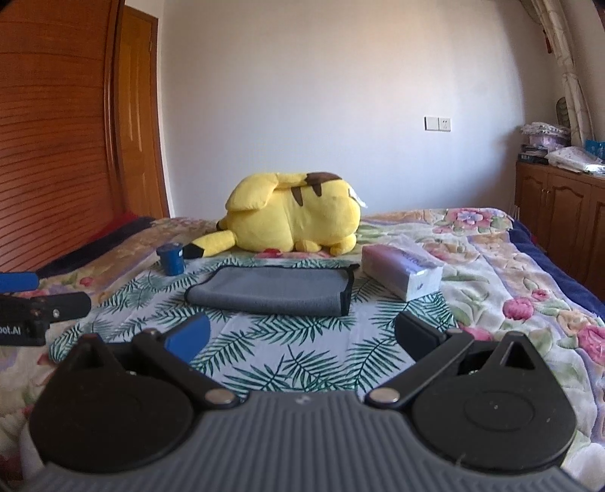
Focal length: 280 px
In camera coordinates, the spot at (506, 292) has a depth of 46.0 centimetres.
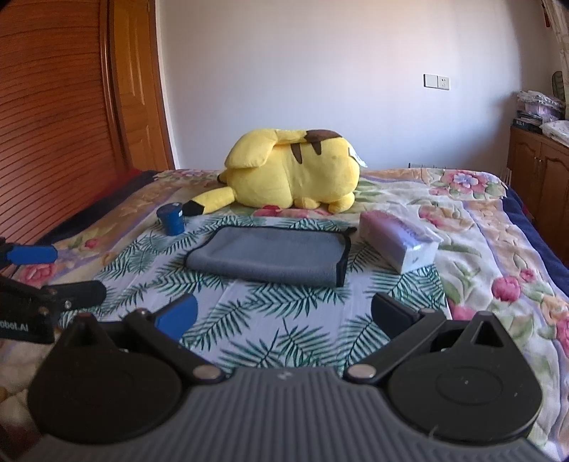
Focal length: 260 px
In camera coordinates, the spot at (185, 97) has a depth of 164.9 centimetres.
